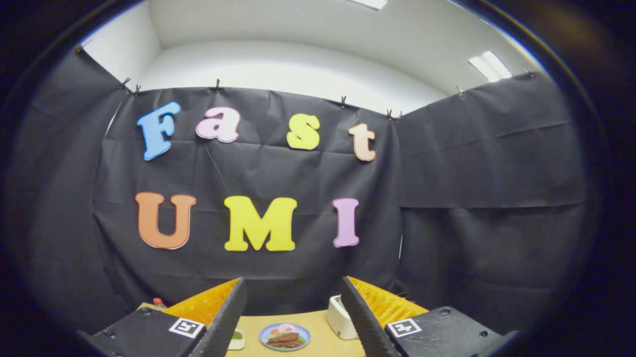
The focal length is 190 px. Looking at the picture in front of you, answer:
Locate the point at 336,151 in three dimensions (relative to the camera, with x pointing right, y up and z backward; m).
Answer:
(0.101, 0.173, -1.069)

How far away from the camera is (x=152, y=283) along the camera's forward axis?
535 mm

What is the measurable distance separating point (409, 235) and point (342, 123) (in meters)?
0.89

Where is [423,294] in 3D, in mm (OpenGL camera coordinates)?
(653, -752, -810)

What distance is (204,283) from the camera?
66.6cm

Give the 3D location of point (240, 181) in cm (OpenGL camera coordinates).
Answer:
(-35.6, -1.1, -84.6)

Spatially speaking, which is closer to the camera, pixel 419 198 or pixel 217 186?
pixel 217 186

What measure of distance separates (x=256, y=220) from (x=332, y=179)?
460 millimetres

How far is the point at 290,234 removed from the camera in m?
0.90

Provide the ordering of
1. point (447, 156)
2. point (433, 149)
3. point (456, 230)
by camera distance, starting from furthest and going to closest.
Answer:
point (433, 149)
point (447, 156)
point (456, 230)

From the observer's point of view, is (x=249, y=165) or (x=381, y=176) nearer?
(x=249, y=165)

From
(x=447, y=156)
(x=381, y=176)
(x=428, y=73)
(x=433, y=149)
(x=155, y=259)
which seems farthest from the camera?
(x=428, y=73)

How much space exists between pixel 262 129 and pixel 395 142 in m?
0.87

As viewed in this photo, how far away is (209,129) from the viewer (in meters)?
0.83

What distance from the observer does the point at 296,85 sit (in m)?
1.09

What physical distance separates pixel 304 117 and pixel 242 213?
0.67 metres

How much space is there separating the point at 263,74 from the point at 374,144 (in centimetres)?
87.3

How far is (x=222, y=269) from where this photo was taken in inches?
28.67

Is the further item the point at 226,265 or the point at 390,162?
the point at 390,162

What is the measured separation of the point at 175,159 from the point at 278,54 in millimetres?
1105

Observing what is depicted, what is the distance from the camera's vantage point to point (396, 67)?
5.154 ft

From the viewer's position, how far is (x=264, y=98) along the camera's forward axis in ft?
3.18

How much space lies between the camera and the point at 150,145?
0.69m
